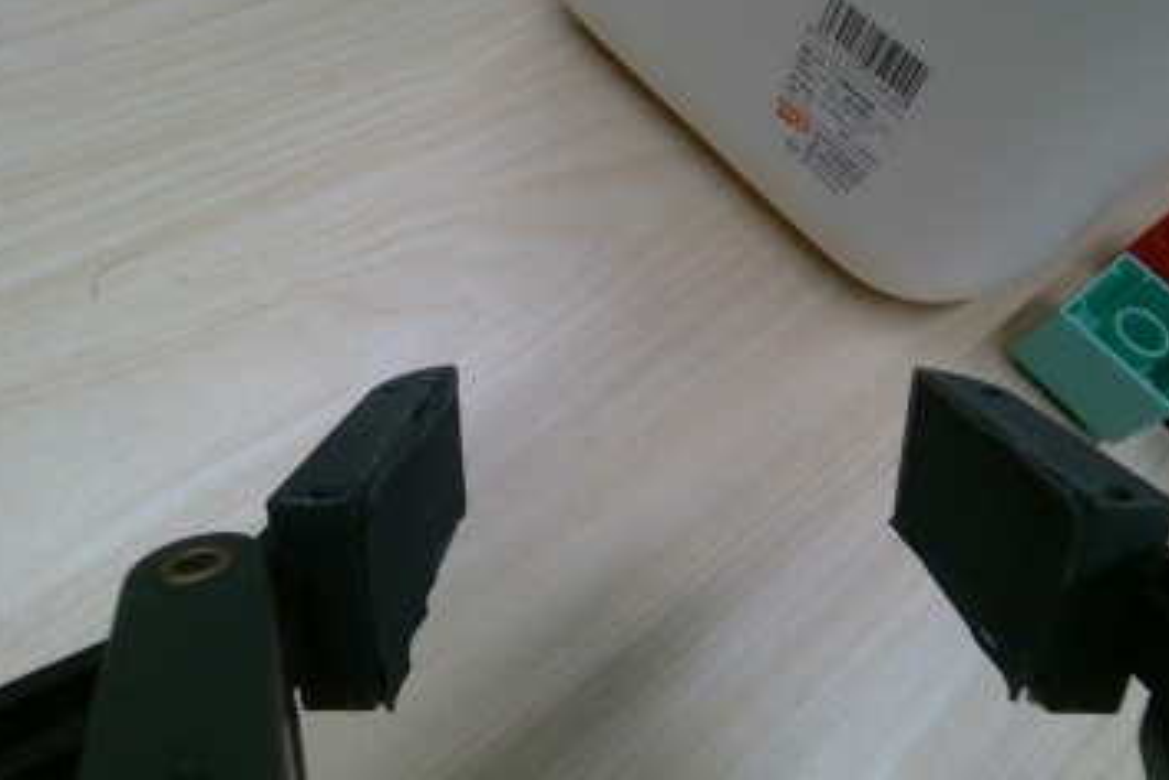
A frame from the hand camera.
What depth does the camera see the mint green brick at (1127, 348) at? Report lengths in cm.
16.1 cm
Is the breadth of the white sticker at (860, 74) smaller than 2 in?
Yes
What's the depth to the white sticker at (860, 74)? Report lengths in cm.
13.7 cm
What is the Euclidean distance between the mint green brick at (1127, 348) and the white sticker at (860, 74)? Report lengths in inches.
3.5 in
